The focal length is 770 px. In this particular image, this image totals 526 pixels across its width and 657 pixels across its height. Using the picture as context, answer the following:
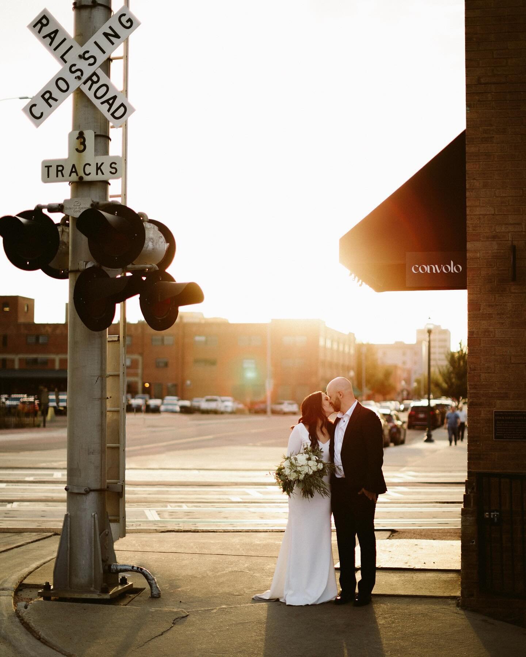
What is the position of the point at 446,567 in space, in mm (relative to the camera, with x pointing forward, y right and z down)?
(8000, 1903, 2478)

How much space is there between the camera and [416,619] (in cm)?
613

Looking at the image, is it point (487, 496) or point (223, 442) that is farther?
point (223, 442)

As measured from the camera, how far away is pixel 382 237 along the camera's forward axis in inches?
362

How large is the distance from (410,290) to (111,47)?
445 cm

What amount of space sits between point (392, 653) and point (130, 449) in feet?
77.6

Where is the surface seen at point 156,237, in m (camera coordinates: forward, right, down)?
(6.68, -0.92, -0.79)

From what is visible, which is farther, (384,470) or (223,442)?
(223,442)

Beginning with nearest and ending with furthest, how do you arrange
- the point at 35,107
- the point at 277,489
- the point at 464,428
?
the point at 35,107 < the point at 277,489 < the point at 464,428

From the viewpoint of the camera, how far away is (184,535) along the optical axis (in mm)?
10188

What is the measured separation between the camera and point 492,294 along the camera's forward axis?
273 inches

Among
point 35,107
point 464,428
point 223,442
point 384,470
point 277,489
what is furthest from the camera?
point 464,428

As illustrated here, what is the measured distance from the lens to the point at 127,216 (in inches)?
248

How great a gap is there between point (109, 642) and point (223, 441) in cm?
2842

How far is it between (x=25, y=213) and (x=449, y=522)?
8445 mm

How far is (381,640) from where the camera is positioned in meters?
5.61

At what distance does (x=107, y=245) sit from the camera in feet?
20.8

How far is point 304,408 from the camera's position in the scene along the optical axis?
23.3ft

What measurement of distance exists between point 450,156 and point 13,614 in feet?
21.2

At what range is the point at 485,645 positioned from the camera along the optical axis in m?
5.48

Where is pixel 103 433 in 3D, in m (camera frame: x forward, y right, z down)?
(6.68, -1.38, 0.91)

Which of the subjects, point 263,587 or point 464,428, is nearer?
point 263,587

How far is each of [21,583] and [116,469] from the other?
4.72 feet
